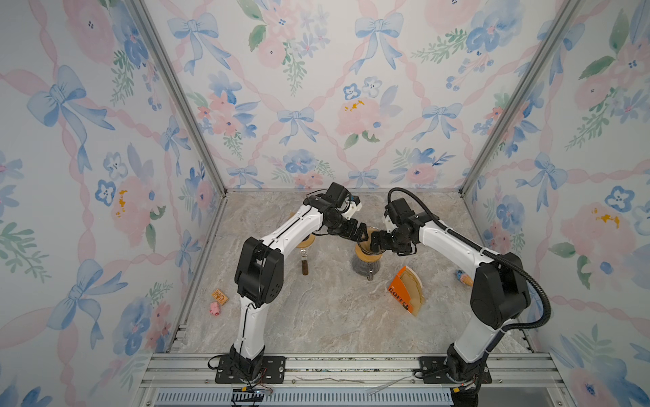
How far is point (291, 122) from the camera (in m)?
1.014
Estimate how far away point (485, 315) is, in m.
0.505
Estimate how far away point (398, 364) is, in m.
0.777
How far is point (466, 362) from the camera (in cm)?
63.8
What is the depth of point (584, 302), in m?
0.676
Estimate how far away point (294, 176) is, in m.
1.227
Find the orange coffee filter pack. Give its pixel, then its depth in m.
(407, 289), 0.865 m
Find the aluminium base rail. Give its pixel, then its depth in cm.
(373, 375), 75.3 cm
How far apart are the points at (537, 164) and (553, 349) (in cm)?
58.8
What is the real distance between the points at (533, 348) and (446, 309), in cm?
30.4
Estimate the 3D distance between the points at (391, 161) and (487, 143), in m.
0.399
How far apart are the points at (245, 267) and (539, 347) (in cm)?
97.8
